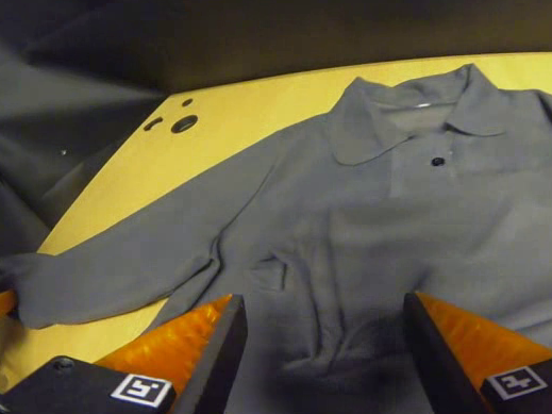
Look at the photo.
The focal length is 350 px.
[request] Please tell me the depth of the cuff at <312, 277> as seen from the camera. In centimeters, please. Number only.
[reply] 26.7
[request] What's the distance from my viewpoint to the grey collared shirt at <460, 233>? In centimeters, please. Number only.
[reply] 24.7
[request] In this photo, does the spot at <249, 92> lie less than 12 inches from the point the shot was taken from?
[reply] Nope.
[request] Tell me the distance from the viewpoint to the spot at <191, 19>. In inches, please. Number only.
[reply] 18.0
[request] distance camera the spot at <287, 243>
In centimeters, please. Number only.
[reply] 31.0
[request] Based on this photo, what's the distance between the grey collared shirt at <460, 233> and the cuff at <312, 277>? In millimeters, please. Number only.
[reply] 125
